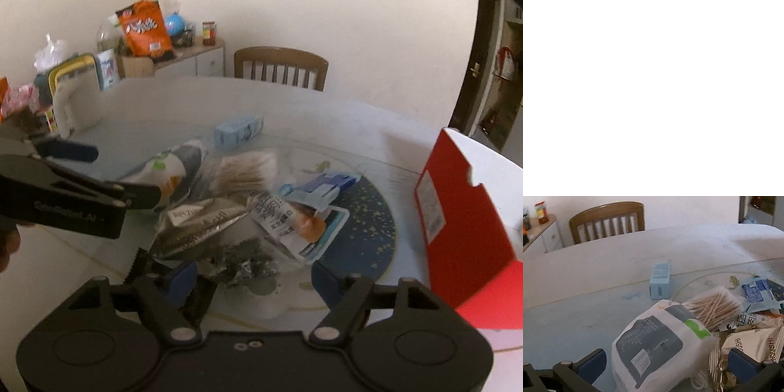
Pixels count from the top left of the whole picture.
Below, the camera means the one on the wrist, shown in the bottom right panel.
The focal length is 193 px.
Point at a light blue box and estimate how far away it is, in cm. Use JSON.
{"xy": [660, 280], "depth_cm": 30.8}
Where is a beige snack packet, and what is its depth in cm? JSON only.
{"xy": [757, 341], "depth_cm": 17.8}
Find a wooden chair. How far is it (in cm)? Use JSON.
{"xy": [608, 221], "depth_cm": 105.7}
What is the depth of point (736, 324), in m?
0.249
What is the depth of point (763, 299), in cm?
26.1
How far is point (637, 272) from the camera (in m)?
0.392
